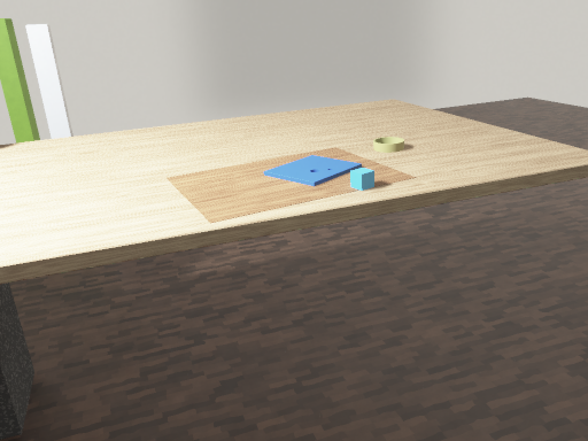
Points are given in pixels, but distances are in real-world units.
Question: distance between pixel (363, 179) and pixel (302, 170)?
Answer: Approximately 167 mm

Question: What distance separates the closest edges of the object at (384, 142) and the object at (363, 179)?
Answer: Approximately 237 mm

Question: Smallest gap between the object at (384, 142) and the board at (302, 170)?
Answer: Approximately 127 mm

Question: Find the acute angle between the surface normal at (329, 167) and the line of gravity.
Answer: Approximately 0°

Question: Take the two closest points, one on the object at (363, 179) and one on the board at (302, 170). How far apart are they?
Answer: Approximately 61 mm

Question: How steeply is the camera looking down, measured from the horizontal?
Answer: Approximately 21°

